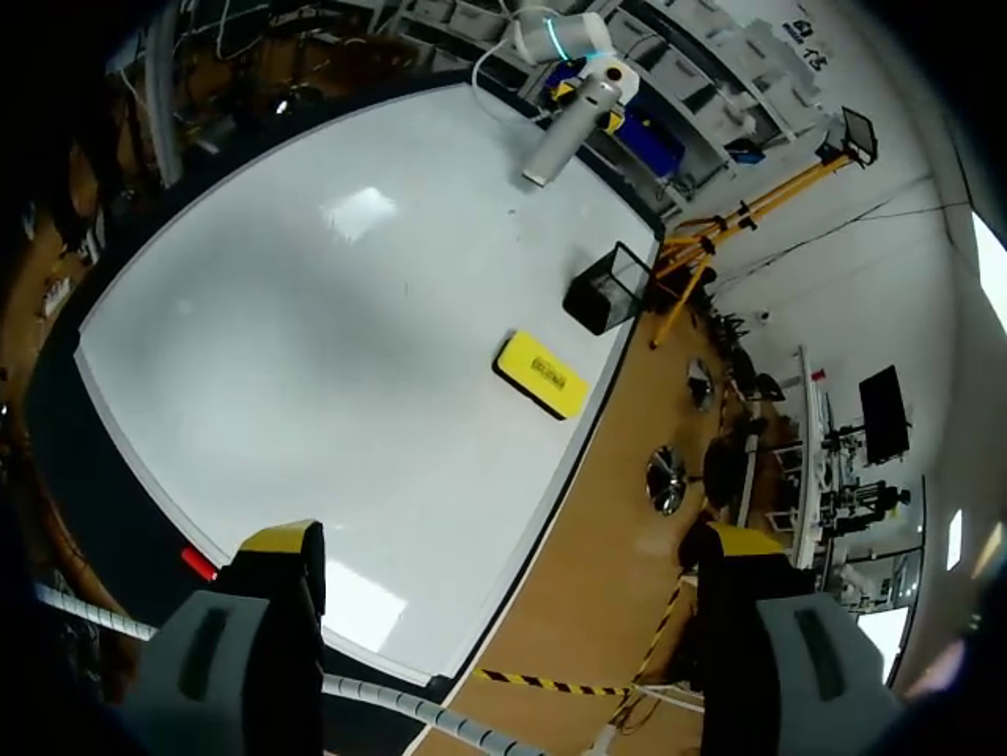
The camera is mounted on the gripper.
the yellow eraser seen at column 526, row 363 estimated length = 112mm.
